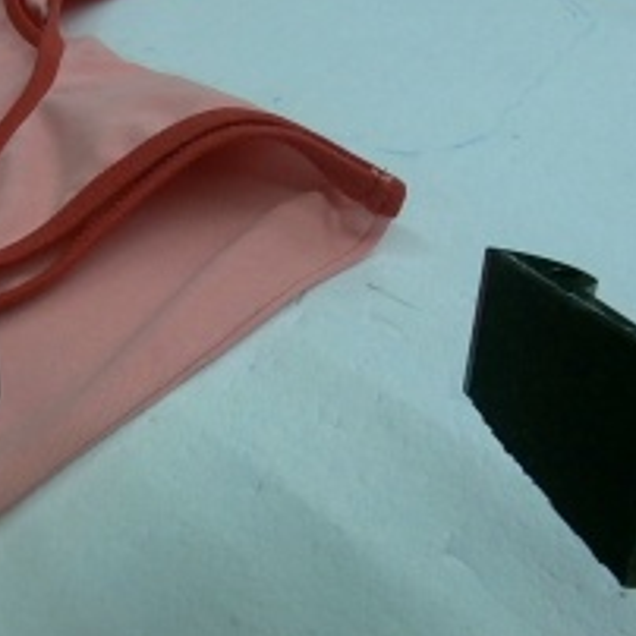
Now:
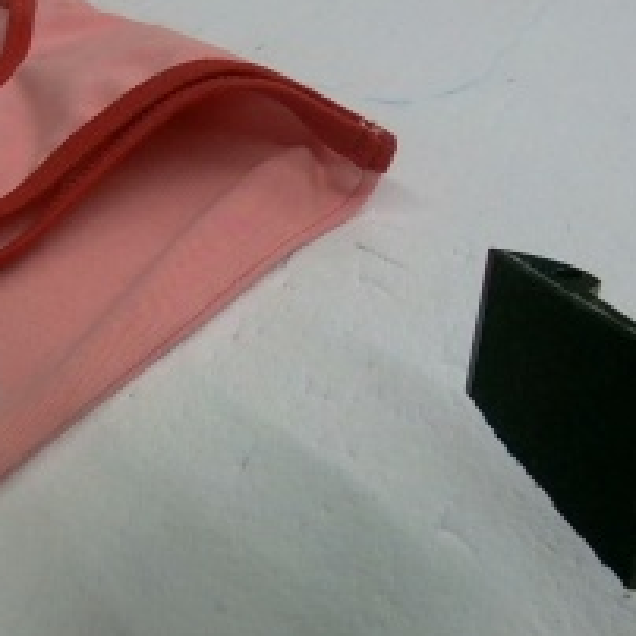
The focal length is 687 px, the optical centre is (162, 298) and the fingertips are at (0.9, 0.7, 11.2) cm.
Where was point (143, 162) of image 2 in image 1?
[165, 202]
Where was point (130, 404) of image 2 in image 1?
[151, 428]
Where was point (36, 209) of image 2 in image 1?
[63, 243]
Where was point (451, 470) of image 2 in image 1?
[457, 499]
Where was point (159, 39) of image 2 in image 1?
[181, 88]
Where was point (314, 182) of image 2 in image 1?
[327, 225]
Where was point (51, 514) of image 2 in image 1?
[73, 528]
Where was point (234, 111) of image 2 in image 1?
[253, 157]
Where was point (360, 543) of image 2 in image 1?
[369, 564]
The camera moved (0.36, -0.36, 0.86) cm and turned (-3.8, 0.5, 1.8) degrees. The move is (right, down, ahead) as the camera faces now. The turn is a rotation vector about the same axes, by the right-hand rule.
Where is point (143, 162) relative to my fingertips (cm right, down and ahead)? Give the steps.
Match in image 1: (165, 202)
Lens distortion: small, but the shift is too small to rely on once the turn is undone
Depth by eye ≈ 19.5 cm
Right of the camera = (x - centre x) · depth / focal length = (143 - 162) · 19.5 / 687 = -0.5 cm
Down from the camera = (y - centre y) · depth / focal length = (162 - 298) · 19.5 / 687 = -3.9 cm
From the fingertips = (right, down, depth) - fingertips = (-0.5, -3.9, 19.5) - (0.9, 0.7, 11.2) = (-1.4, -4.6, 8.3) cm
If I closed now, would that point be between the fingertips? no
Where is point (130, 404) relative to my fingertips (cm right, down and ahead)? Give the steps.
Match in image 1: (151, 428)
Lens distortion: small
Without the rotation = (151, 428) rotated by (3.8, -0.5, -1.8) degrees = (148, 382)
Disparity in y = 382 - 404 = -22 px
Pixels from centre = 382 - 298 = 84 px
Depth = (focal length · move down - pixels from centre · move ahead) / disparity = (687 · (-0.36) - 84 · 0.86) / (-22) = (-247.32 - 72.24) / (-22) = -319.56 / (-22) = 14.5 cm
Right of the camera = (x - centre x) · depth / focal length = (130 - 162) · 14.5 / 687 = -0.7 cm
Down from the camera = (y - centre y) · depth / focal length = (404 - 298) · 14.5 / 687 = 2.2 cm
From the fingertips = (right, down, depth) - fingertips = (-0.7, 2.2, 14.5) - (0.9, 0.7, 11.2) = (-1.6, 1.5, 3.3) cm
If I closed now, would that point be between the fingertips? no
